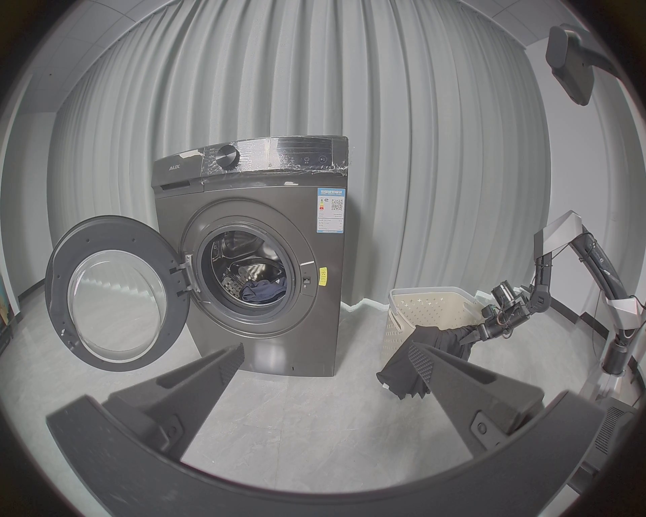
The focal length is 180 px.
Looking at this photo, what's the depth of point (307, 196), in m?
Around 0.408 meters
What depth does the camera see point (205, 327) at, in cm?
Around 55.7 centimeters
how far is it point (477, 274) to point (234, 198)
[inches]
Around 65.0 inches
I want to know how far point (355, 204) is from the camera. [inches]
Around 36.9 inches
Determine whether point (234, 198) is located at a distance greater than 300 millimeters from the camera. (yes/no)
Yes
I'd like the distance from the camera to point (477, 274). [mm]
Around 1114 millimeters
